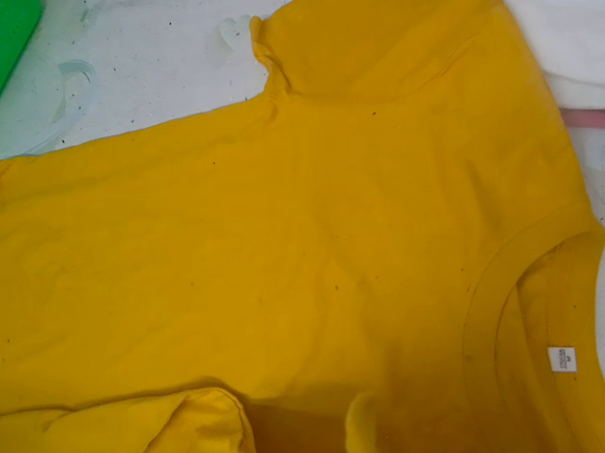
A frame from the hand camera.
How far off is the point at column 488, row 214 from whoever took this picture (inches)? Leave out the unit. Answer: 10.6
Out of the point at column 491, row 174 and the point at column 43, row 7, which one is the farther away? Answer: point at column 43, row 7
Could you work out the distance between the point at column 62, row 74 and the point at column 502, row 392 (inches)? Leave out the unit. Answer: 20.2
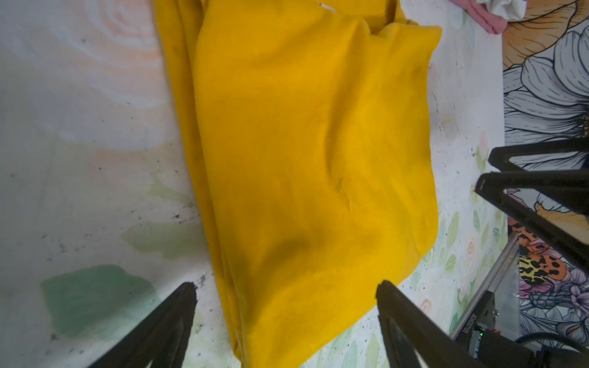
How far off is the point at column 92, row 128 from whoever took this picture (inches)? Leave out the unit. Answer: 3.6
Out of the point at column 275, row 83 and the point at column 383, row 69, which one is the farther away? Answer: point at column 383, row 69
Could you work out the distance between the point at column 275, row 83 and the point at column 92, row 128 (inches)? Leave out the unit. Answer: 3.4
